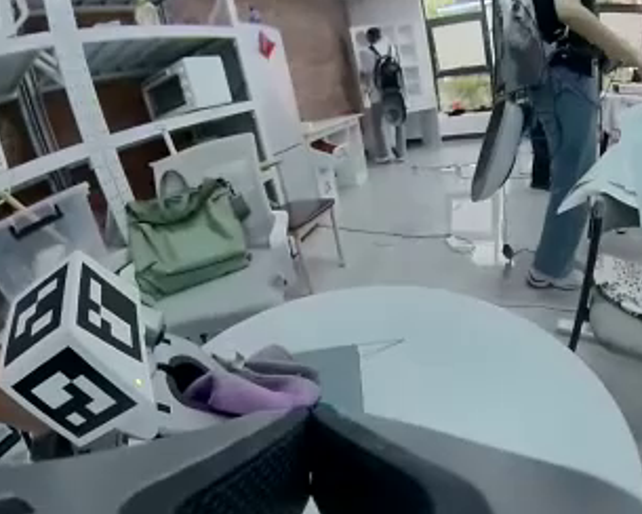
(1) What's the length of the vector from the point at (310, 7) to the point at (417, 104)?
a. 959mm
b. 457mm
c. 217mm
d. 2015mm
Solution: d.
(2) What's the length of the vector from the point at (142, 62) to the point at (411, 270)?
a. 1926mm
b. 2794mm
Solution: a.
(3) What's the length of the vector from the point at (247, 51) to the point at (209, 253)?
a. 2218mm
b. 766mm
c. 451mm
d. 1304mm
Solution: d.
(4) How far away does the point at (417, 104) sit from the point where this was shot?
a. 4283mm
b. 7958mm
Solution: a.
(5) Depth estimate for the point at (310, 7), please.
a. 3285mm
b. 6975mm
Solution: a.
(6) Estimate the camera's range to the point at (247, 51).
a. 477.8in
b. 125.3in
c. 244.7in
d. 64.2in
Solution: d.
